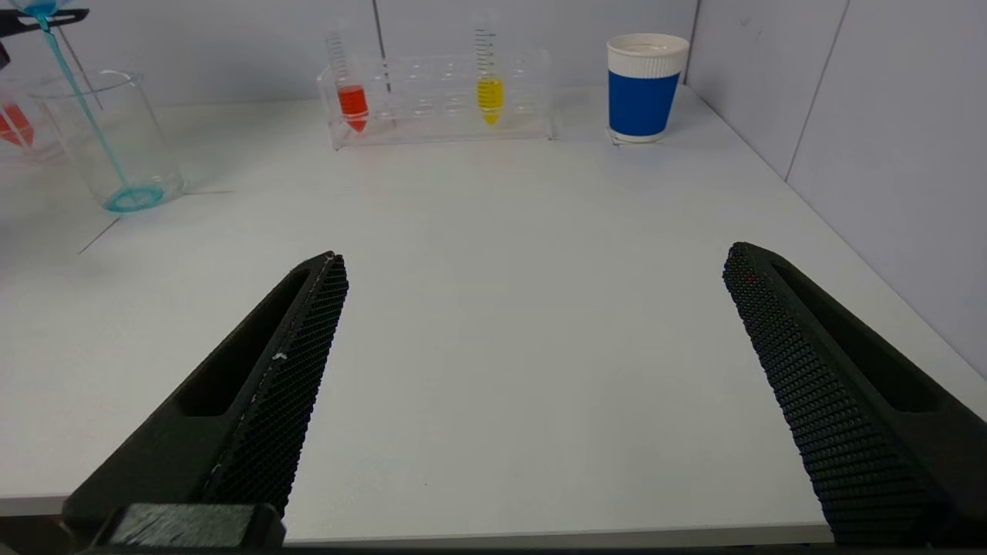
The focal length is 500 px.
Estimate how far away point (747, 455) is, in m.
0.23
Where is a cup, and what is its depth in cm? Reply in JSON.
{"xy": [645, 55], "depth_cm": 45.8}
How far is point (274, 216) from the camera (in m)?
0.43
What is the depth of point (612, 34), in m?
0.64
